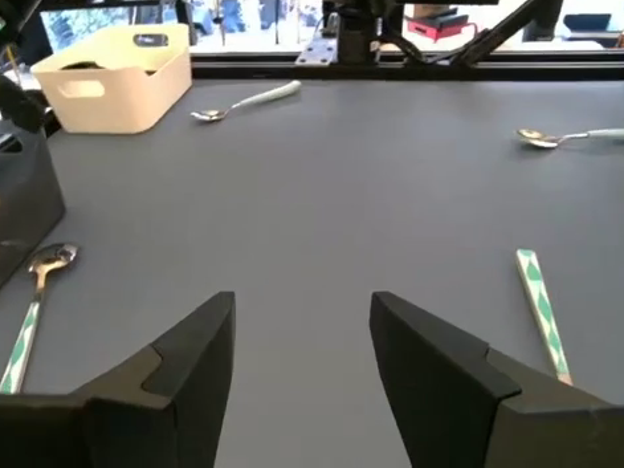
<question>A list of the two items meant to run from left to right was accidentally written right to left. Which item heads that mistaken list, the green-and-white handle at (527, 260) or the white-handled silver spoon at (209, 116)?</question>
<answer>the green-and-white handle</answer>
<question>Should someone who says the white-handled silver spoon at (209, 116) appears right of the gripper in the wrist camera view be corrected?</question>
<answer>yes</answer>
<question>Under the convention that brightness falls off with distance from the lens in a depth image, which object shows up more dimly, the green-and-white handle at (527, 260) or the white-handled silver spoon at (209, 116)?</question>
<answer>the white-handled silver spoon</answer>
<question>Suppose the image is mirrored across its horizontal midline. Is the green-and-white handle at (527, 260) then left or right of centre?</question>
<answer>right</answer>
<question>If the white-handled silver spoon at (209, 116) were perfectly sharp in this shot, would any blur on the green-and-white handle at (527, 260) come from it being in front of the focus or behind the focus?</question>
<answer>in front of the focus</answer>
